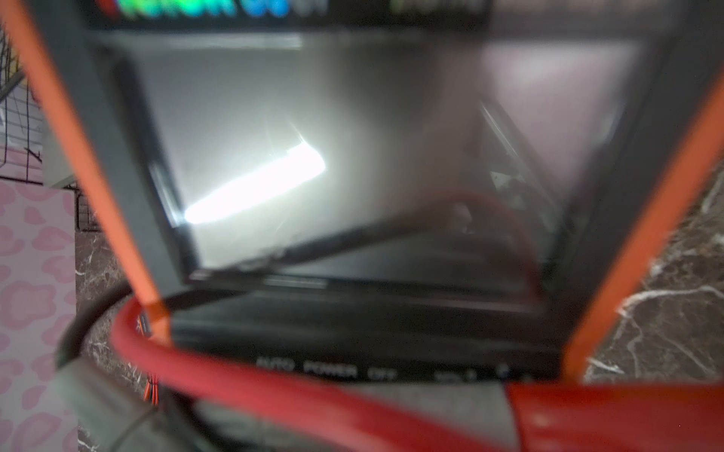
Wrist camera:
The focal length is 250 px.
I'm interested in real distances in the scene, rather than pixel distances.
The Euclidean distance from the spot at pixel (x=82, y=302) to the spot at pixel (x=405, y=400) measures 78.3 cm.
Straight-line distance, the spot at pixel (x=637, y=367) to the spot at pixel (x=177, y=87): 32.5 cm.
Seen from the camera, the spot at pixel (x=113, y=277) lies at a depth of 50.4 cm.
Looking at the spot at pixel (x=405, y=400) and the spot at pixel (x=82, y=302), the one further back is the spot at pixel (x=82, y=302).
